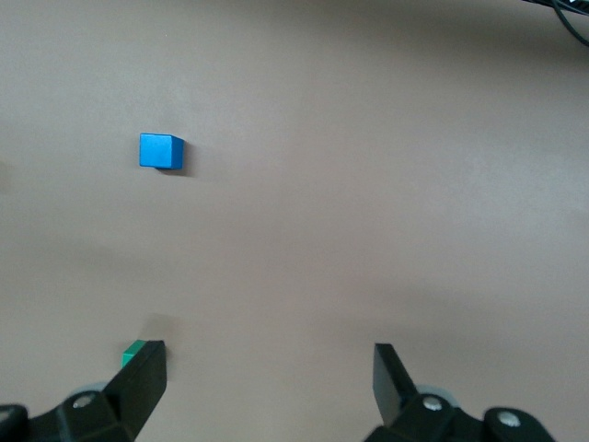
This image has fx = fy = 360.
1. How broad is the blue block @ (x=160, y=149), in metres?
about 0.061 metres
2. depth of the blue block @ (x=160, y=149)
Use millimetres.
about 526 millimetres
